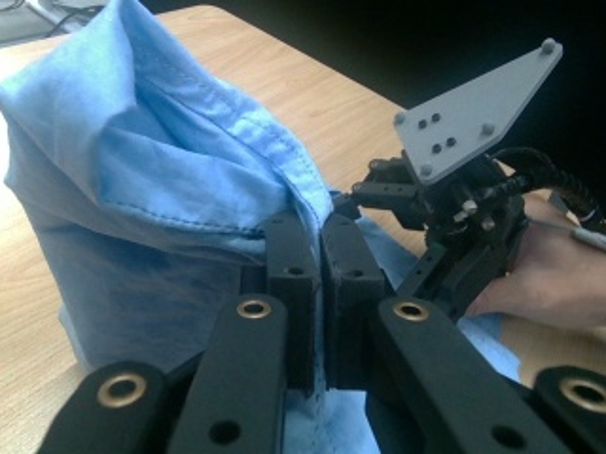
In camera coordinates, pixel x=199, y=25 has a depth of 526 mm.
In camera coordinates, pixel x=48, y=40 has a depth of 421 mm.
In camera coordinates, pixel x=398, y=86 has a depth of 637 mm.
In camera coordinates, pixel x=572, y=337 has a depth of 313 mm.
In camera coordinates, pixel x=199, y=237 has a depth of 99 mm.
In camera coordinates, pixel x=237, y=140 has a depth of 106 mm.
